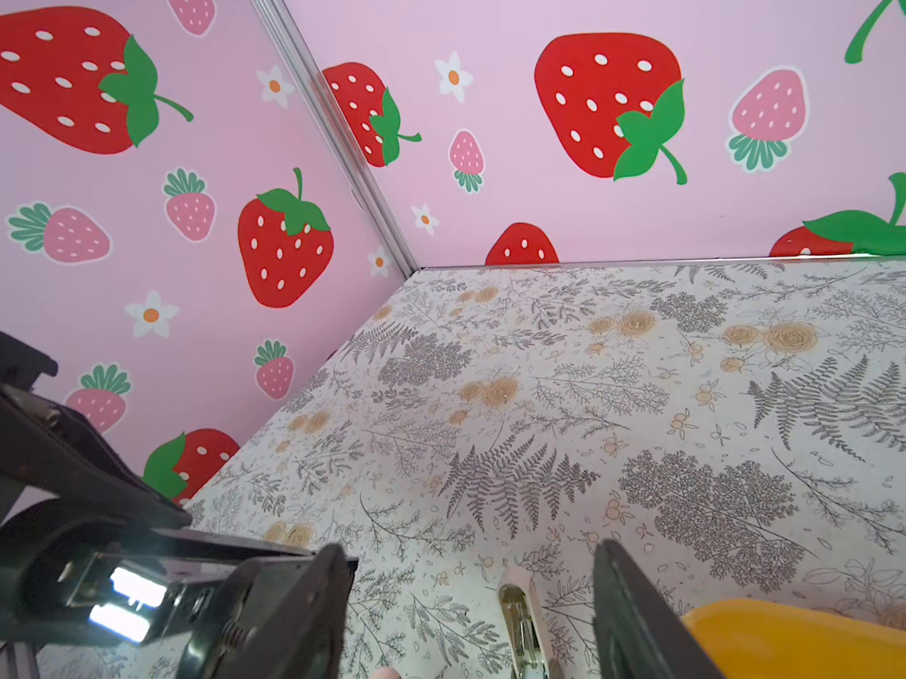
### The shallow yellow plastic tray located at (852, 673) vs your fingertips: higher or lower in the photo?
In the photo, the shallow yellow plastic tray located at (852, 673) appears lower than the fingertips.

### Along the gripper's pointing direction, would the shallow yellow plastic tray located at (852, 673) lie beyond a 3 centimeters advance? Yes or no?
Yes

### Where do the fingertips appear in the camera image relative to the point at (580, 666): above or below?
In the camera image, the fingertips are above the point at (580, 666).

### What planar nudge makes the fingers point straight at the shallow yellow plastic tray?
Correction is 18.3 centimeters to the right and 15.7 centimeters down.

